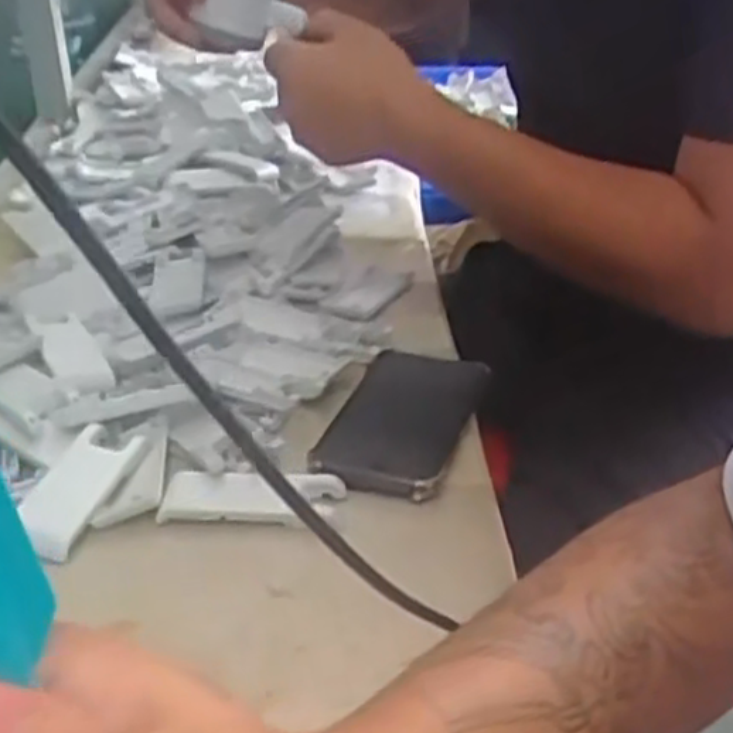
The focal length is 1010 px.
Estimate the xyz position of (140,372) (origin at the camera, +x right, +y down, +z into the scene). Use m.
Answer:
(-0.155, 0.005, 0.704)

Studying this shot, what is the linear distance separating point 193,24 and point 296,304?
21.9 centimetres

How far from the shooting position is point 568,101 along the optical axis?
865 millimetres

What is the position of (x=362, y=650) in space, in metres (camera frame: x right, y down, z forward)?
(-0.002, 0.136, 0.480)

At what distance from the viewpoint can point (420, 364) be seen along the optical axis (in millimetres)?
731

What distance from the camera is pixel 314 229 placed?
88.7 cm

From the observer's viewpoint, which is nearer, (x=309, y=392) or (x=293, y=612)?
(x=293, y=612)

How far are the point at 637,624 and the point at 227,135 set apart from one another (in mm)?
797

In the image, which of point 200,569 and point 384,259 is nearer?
point 200,569

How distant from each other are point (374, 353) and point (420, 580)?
0.748ft

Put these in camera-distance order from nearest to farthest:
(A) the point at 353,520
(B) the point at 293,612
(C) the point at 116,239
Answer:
(B) the point at 293,612
(A) the point at 353,520
(C) the point at 116,239

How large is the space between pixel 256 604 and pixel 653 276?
328 millimetres

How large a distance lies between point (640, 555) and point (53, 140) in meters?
1.035

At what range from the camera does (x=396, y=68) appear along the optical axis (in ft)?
2.187

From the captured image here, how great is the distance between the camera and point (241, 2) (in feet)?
2.465

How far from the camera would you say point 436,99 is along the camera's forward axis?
25.98 inches

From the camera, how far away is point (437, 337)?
2.525 feet

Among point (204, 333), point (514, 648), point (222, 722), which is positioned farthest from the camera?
point (204, 333)

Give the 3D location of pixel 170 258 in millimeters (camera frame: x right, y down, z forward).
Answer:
(-164, -90, 858)

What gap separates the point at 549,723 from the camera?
0.311 meters

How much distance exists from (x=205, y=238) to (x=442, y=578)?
443 millimetres

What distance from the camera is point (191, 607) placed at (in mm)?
511
